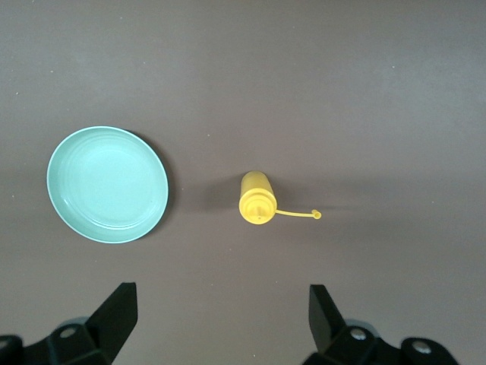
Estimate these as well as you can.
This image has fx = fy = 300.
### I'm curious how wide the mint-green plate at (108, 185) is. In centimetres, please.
Approx. 19.8 cm.

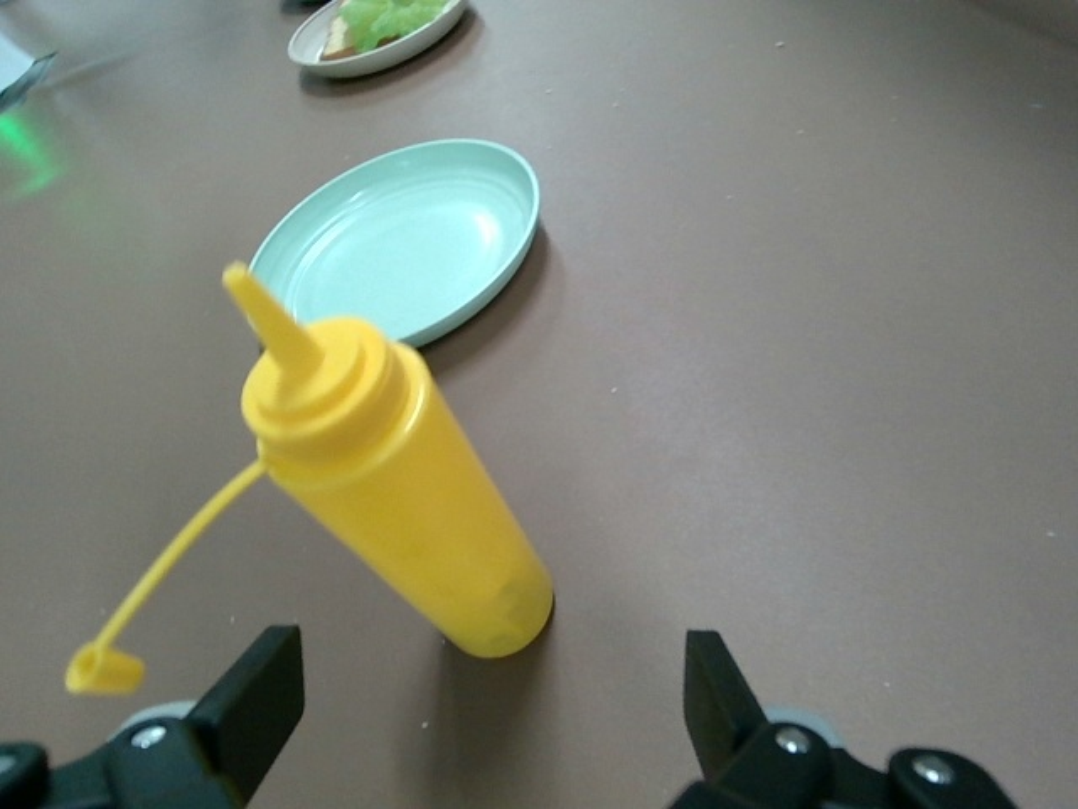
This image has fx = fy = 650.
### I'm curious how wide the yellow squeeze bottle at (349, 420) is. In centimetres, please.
Approx. 4.4 cm.

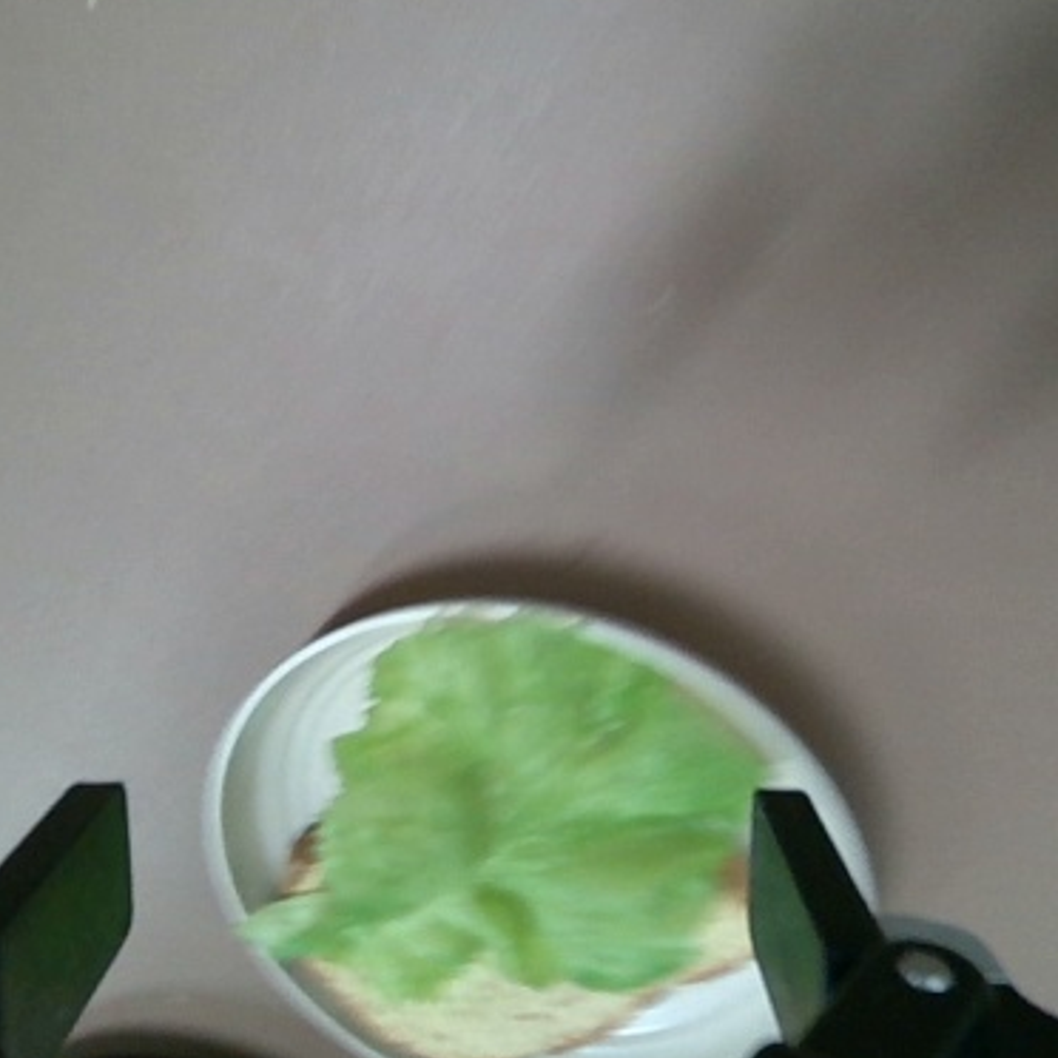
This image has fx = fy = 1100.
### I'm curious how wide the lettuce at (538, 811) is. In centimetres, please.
Approx. 11.6 cm.

